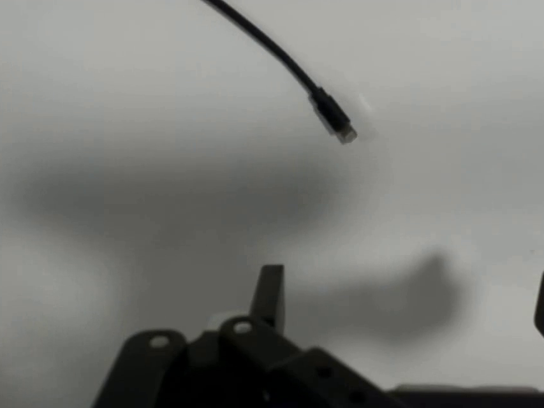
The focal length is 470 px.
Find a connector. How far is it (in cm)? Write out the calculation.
Location: (335, 118)
Edge pixels: (314, 91), (352, 141)
Apparent size = √((352 - 314)² + (141 - 91)²) = 63 px
Actual size ≈ 2.7 cm
Depth = focal length · actual size / apparent size = 470 · 2.7 / 63 = 20.1 cm
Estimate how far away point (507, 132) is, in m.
0.20
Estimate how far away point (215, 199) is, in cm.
22.9
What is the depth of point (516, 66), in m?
0.19
